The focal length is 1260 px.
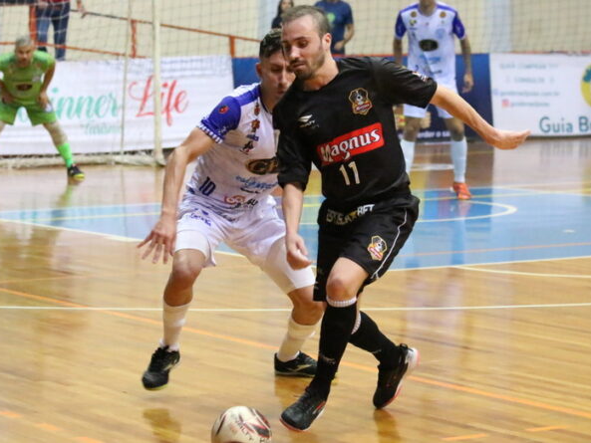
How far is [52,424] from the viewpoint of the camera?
480cm

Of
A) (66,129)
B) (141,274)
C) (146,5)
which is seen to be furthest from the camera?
(146,5)

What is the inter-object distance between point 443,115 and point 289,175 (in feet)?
33.5

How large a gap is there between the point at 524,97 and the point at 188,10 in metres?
6.27

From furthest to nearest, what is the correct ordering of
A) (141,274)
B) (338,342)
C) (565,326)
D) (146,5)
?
(146,5) → (141,274) → (565,326) → (338,342)

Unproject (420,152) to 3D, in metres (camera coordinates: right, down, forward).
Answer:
(1.99, -1.10, 20.10)

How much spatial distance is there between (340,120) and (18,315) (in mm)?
2975

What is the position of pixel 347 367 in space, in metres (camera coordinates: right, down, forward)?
(0.24, 0.69, 5.92)

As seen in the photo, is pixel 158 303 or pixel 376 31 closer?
pixel 158 303

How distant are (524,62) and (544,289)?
49.6 feet

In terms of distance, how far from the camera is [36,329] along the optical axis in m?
6.76

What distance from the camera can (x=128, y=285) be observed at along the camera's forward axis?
27.1 feet

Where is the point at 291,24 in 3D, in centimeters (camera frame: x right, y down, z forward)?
(-2, -75, 479)

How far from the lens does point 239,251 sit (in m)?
5.89

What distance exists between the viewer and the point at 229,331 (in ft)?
22.0

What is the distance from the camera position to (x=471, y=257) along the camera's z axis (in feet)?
30.5

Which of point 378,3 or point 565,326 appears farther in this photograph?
point 378,3

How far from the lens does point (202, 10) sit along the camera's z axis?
23288 mm

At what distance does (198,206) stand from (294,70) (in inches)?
44.0

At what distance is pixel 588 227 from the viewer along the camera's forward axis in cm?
1086

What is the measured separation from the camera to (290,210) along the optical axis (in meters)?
4.84

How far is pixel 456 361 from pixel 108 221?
20.8ft

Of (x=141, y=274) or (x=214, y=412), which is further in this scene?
(x=141, y=274)
